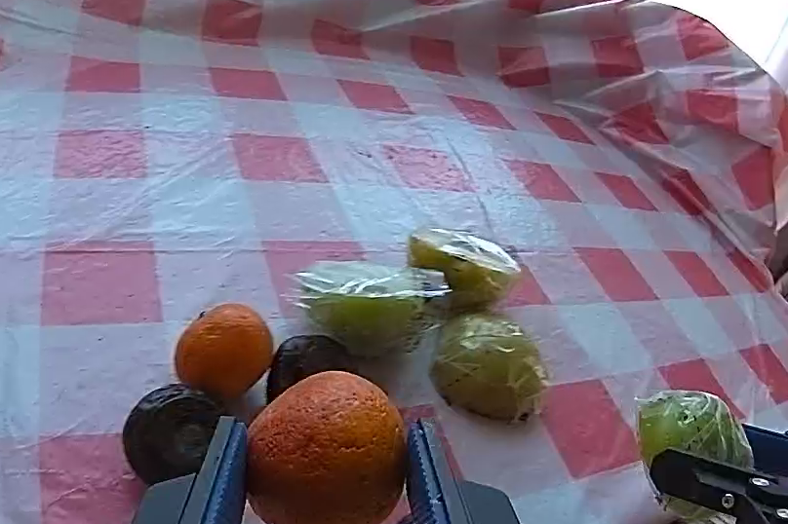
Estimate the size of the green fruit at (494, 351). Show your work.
Actual size ≈ 4.8 cm
Opposite edges: (478, 414), (504, 317)
Size in pixels = √((504 − 478)² + (414 − 317)²) = 100 px
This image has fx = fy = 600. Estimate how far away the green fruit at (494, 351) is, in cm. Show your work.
Depth = focal length × actual size ÷ size in pixels = 600 × 4.8 ÷ 100 = 28.8 cm
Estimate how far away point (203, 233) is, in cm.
31.5
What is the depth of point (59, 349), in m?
0.238
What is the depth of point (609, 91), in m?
0.603
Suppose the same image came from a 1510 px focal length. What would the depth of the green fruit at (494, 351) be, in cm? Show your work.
Depth = focal length × actual size ÷ size in pixels = 1510 × 4.8 ÷ 100 = 72.5 cm
